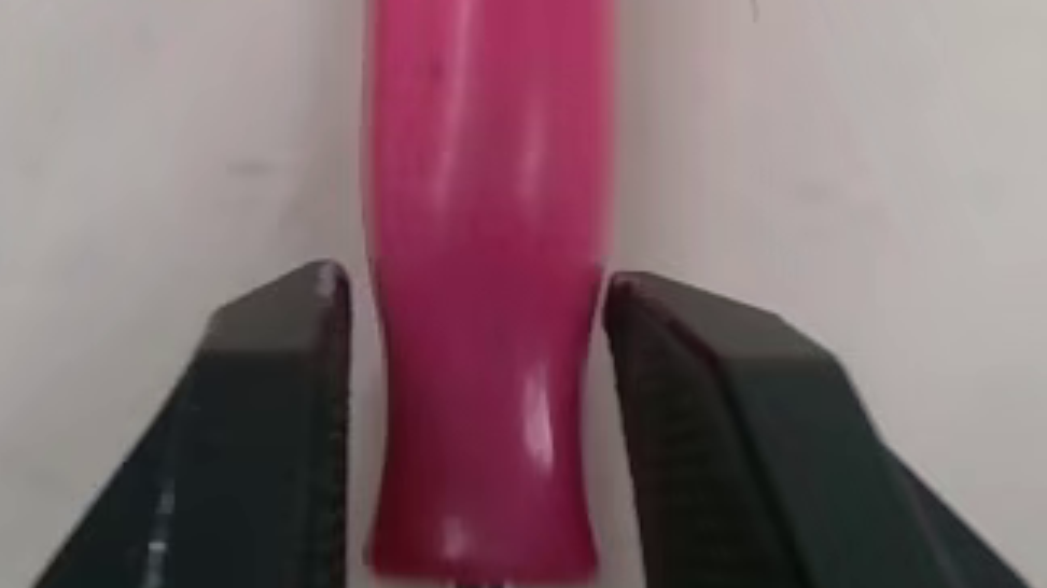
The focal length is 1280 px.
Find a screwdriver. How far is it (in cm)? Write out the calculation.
Position in the image: (486, 75)
Edges: (373, 256), (602, 256)
Size in the image = 602 - 373 = 229 px
Actual size: about 1.9 cm
Distance from the camera = focal length * actual size / size in the image = 1280 * 1.9 / 229 = 10.6 cm
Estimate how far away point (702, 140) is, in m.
0.114
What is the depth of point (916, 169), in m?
0.114
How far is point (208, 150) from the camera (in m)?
0.116
